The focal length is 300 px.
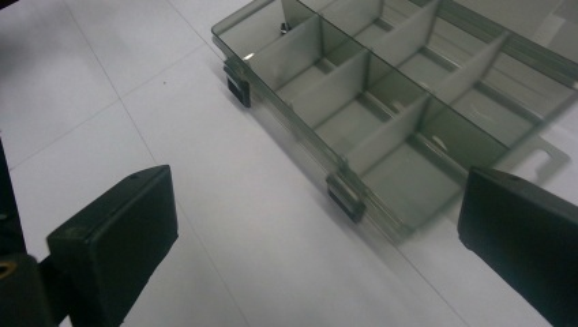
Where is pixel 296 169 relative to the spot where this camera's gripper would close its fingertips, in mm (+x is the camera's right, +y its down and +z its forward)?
(-3, -2, 91)

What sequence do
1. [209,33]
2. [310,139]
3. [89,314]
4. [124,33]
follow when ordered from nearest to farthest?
[89,314] → [310,139] → [209,33] → [124,33]

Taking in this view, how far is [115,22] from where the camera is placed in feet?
1.032

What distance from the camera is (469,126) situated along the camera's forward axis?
0.153 m

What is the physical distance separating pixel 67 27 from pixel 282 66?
0.898 ft

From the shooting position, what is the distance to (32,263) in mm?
56

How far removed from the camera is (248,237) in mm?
188

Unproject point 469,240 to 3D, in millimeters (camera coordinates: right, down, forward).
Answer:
(54, 23, 88)

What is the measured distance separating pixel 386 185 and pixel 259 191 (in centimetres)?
8.2

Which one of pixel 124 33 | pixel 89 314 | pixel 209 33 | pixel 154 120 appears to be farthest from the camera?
pixel 124 33

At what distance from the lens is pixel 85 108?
10.45 inches

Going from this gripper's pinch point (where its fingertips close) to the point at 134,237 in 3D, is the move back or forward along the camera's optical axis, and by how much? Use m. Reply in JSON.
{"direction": "back", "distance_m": 0.042}

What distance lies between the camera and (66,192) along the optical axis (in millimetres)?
228

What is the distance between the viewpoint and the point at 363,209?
158 millimetres

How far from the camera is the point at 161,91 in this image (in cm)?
25.8

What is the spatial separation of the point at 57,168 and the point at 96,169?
0.121 feet

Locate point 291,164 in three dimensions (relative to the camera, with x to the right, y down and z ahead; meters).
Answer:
(0.002, 0.001, 0.206)

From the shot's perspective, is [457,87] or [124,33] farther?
[124,33]

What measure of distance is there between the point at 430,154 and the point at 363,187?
7.2 centimetres

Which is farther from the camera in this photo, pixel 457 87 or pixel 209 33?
pixel 209 33

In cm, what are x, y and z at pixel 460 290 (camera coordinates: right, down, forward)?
(9.1, 6.8, 15.6)

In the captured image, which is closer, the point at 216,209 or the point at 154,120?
the point at 216,209

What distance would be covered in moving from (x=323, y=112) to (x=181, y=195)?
11.5cm

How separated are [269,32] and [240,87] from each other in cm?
7.0

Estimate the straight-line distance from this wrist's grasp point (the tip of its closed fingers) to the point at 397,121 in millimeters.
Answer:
76

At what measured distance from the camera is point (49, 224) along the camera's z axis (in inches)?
8.58

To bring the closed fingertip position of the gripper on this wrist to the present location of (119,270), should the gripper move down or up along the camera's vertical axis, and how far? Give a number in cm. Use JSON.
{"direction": "down", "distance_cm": 1.7}
